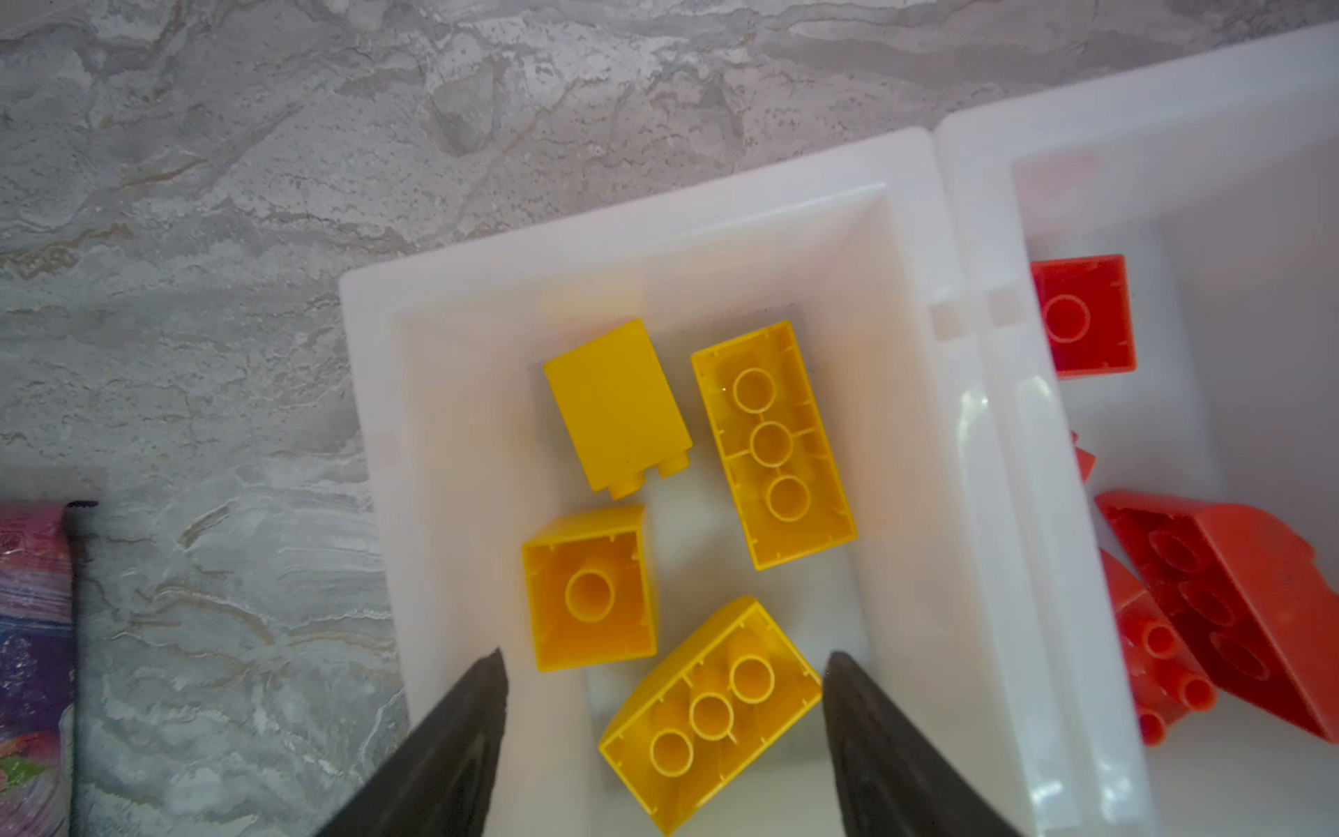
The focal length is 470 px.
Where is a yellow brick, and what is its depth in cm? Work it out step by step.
Position in the image: (732, 687)
Edge pixels: (626, 783), (787, 639)
Size in the image = √((787 − 626)² + (783 − 639)²) = 216 px
Physical size ≈ 6.4 cm
Distance = focal length × physical size ÷ size in the image = 470 × 6.4 ÷ 216 = 13.9 cm
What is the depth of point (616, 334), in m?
0.14
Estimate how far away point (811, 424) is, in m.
0.14
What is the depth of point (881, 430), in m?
0.12
